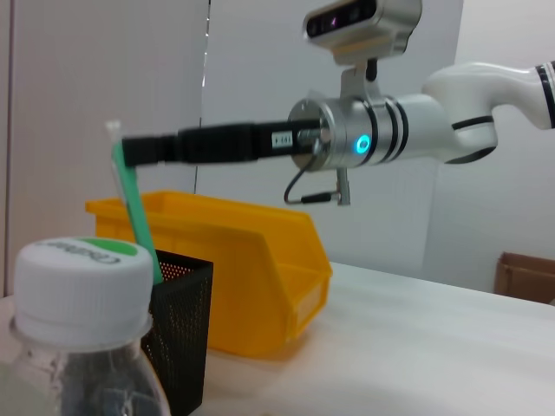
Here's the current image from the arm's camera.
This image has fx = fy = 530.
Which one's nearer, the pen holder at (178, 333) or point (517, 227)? The closer one is the pen holder at (178, 333).
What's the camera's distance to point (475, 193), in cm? Point (475, 193) sits about 246.9 centimeters away.
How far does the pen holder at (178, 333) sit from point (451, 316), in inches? About 16.6 inches, straight-line.
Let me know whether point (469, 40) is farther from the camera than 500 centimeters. Nope.
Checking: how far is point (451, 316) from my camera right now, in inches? Depth: 26.1 inches.
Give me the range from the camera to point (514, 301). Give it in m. 0.752 meters, roughly.
